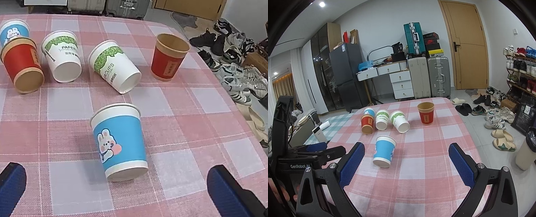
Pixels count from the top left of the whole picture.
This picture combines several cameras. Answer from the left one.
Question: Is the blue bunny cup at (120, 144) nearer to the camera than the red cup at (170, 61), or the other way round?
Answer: The blue bunny cup is nearer the lens.

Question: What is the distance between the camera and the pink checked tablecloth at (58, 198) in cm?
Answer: Its depth is about 24.4 centimeters.

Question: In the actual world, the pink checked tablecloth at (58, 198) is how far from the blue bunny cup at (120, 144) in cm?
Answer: Best guess: 10.6 centimeters.

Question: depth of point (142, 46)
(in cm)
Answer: It's about 56.4 centimeters away.

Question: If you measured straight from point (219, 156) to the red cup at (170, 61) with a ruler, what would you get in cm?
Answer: Around 20.9 centimeters.

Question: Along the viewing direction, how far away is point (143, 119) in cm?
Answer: 37.9 centimeters, roughly.

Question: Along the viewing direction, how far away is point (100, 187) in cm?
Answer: Depth: 27.2 centimeters.

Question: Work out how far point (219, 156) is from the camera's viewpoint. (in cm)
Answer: About 36.0 centimeters.

